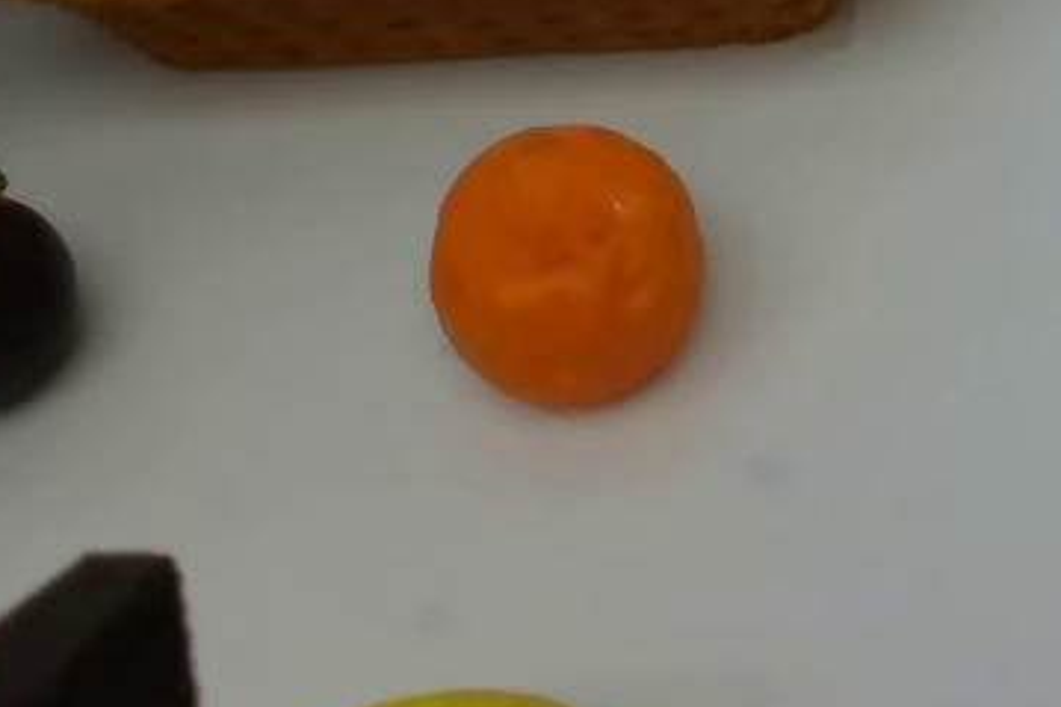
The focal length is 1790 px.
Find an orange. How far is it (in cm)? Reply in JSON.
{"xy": [565, 255], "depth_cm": 44.6}
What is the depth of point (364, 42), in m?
0.562
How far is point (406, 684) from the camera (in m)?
0.425
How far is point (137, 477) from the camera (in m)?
0.475
